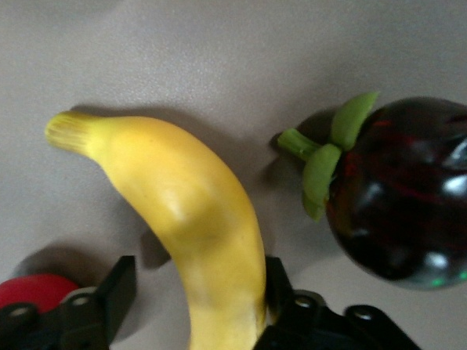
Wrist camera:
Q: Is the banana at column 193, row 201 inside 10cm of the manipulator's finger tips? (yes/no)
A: Yes
